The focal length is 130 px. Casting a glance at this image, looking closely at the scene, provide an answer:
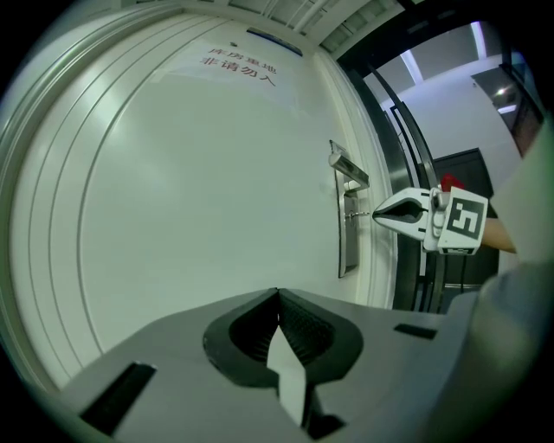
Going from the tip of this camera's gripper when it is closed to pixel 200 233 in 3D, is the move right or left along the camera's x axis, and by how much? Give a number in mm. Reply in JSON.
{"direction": "left", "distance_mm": 103}

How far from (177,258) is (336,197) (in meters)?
0.304

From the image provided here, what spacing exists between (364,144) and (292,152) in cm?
29.0

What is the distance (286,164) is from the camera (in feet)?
0.714

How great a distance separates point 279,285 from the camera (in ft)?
0.612

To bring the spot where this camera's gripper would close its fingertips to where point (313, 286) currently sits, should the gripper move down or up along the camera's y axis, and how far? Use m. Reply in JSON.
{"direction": "down", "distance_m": 0.064}

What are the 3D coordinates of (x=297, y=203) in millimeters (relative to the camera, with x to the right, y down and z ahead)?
(31, -32, 219)

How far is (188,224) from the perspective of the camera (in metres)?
0.138

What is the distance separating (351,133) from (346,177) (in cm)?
20.0

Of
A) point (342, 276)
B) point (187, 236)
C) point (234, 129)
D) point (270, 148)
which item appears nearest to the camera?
point (187, 236)

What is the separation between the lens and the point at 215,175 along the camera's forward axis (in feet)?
0.522

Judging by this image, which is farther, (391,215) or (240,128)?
(391,215)

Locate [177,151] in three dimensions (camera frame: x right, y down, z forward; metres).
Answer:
(-0.136, -0.094, 0.135)

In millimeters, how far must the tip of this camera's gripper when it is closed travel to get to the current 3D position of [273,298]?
21

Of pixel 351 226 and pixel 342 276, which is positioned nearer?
pixel 342 276

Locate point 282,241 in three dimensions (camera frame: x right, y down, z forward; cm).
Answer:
(0.6, 3.0, 19.8)

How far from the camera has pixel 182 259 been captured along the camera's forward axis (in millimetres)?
130

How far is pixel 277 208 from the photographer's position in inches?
7.87

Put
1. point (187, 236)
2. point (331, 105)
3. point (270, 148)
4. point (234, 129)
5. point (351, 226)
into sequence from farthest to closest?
1. point (331, 105)
2. point (351, 226)
3. point (270, 148)
4. point (234, 129)
5. point (187, 236)

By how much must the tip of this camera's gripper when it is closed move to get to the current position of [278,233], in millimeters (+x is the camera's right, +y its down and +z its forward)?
(-9, -37, 86)

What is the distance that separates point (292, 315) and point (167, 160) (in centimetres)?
21.8

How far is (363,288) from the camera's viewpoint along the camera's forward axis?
0.280 meters

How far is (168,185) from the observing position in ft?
0.424

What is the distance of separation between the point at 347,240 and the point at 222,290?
0.260 m

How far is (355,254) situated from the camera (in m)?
0.282

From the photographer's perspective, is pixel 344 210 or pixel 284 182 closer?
pixel 284 182
